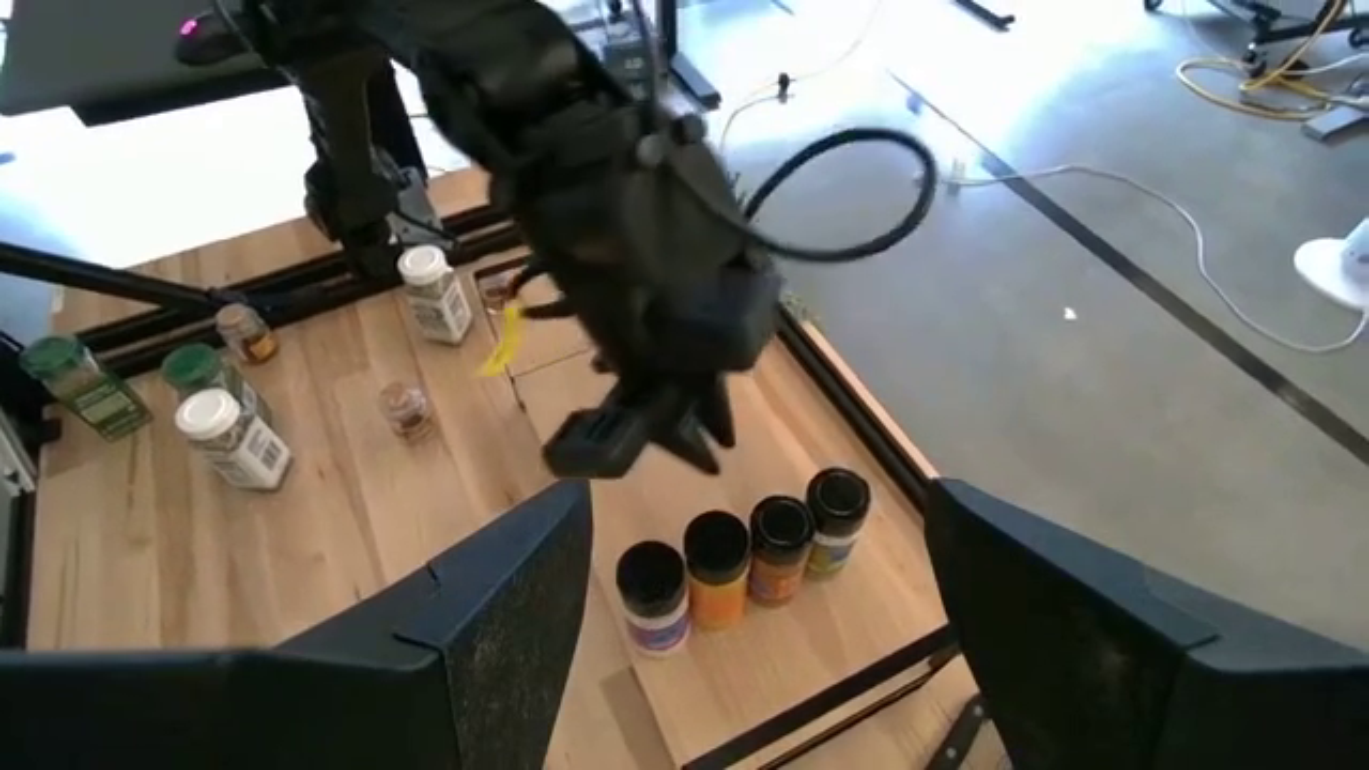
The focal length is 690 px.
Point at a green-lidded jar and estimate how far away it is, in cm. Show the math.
Location: (58, 362)
Opposite edges: (66, 407), (102, 368)
Apparent size = √((102 − 66)² + (407 − 368)²) = 53 px
Physical size ≈ 4.9 cm
Distance = focal length × physical size ÷ apparent size = 690 × 4.9 ÷ 53 = 63.8 cm
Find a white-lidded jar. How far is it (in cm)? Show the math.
Location: (236, 439)
Opposite edges: (189, 396), (279, 485)
Apparent size = √((279 − 189)² + (485 − 396)²) = 127 px
Physical size ≈ 11.2 cm
Distance = focal length × physical size ÷ apparent size = 690 × 11.2 ÷ 127 = 60.9 cm
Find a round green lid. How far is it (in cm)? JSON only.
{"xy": [193, 364], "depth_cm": 60.7}
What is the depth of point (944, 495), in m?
0.100
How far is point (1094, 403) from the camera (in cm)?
169.3
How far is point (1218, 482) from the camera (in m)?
1.553
